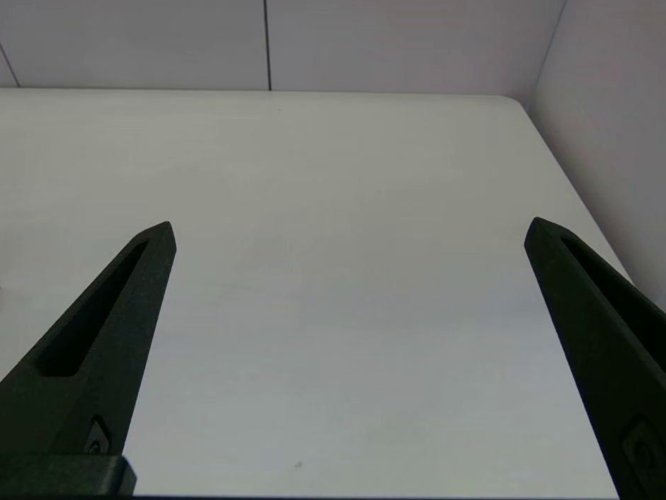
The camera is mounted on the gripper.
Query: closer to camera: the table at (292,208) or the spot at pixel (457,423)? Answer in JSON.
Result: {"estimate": "spot at pixel (457,423)"}
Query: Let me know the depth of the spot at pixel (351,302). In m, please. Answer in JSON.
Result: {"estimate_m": 0.396}
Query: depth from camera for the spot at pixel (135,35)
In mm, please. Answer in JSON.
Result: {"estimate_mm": 612}
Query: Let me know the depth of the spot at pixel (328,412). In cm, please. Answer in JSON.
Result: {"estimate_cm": 31.9}
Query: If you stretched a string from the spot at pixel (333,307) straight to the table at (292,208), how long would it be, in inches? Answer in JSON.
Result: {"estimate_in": 5.5}
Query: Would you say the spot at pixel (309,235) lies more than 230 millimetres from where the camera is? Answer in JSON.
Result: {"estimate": true}
